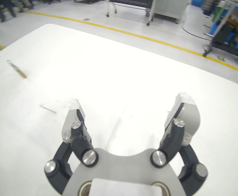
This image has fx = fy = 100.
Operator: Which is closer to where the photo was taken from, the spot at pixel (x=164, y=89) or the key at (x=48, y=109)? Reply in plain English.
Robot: Of the two, the spot at pixel (x=164, y=89) and the key at (x=48, y=109), the one nearest the camera is the key at (x=48, y=109).
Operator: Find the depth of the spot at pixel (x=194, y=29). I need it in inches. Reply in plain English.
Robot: The z-distance from the camera to the spot at pixel (x=194, y=29) is 84.9 inches.
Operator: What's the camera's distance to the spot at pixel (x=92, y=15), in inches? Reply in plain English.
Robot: The z-distance from the camera to the spot at pixel (x=92, y=15) is 93.8 inches.
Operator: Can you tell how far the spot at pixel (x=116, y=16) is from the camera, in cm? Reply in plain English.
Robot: The estimated depth of the spot at pixel (x=116, y=16) from the camera is 236.9 centimetres.
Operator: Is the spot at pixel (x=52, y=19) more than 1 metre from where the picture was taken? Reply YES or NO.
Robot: YES
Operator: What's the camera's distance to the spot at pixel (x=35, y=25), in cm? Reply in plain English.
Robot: The distance from the camera to the spot at pixel (x=35, y=25) is 202.0 centimetres.
